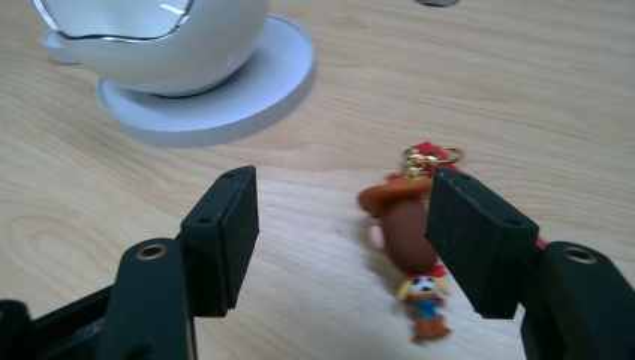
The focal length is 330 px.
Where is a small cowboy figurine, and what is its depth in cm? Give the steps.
Location: (420, 288)
Edge pixels: (420, 274), (430, 338)
Span in the image = √((430 - 420)² + (338 - 274)²) = 65 px
True span ≈ 2.6 cm
Distance from the camera = focal length · true span / span in the image = 330 · 2.6 / 65 = 13.2 cm
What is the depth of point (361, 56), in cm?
27.6
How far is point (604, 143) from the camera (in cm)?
20.5
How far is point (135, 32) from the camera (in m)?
0.241
